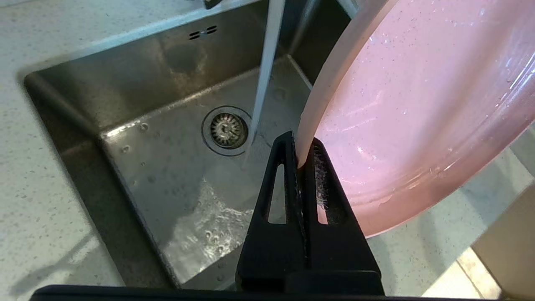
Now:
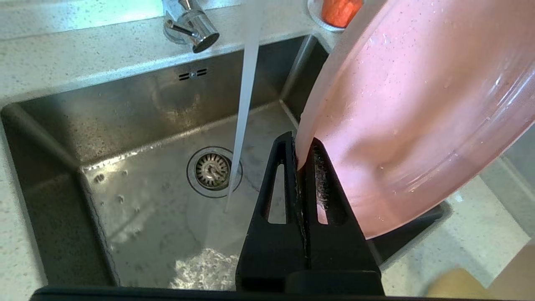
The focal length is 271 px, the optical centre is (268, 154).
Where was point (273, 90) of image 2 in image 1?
[281, 45]
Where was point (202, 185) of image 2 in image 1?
[217, 144]
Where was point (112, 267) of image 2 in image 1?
[144, 223]
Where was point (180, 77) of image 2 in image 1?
[191, 37]
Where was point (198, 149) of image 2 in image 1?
[211, 109]
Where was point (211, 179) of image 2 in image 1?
[226, 138]
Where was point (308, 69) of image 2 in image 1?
[318, 21]
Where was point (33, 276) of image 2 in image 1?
[88, 232]
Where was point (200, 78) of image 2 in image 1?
[210, 36]
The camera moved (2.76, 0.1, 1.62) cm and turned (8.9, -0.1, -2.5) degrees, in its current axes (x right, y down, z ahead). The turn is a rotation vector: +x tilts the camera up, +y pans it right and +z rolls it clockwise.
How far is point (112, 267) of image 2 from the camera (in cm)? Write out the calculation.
Same point in image 1: (144, 223)
Lens distortion: small
With the camera's turn undone = (144, 223) rotated by (-8.9, 0.1, 2.5) degrees = (134, 264)
Disparity in x = 134 - 112 = 22 px
Pixels from centre = 134 - 268 = -134 px
Depth = (focal length * move right - pixels from centre * move ahead) / disparity = (271 * 2.76 - (-134) * 1.62) / 22 = (747.96 - (-217.08)) / 22 = 965.04 / 22 = 43.9 cm
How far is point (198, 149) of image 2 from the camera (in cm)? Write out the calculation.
Same point in image 1: (211, 109)
Lens distortion: small
With the camera's turn undone = (211, 109) rotated by (-8.9, 0.1, 2.5) degrees = (213, 149)
Disparity in x = 213 - 198 = 15 px
Pixels from centre = 213 - 268 = -55 px
Depth = (focal length * move right - pixels from centre * move ahead) / disparity = (271 * 2.76 - (-55) * 1.62) / 15 = (747.96 - (-89.1)) / 15 = 837.06 / 15 = 55.8 cm
